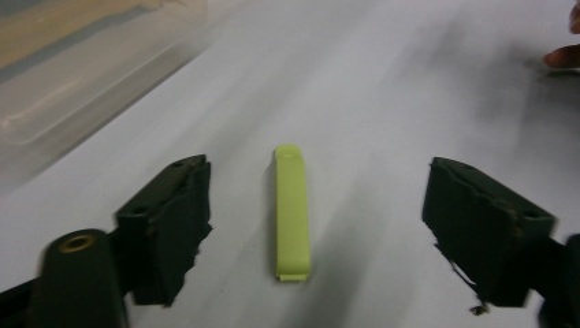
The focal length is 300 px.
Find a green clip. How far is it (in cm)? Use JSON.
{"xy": [292, 211], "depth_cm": 12.6}
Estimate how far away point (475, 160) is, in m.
0.17
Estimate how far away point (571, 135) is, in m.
0.19
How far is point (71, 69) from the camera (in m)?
0.17
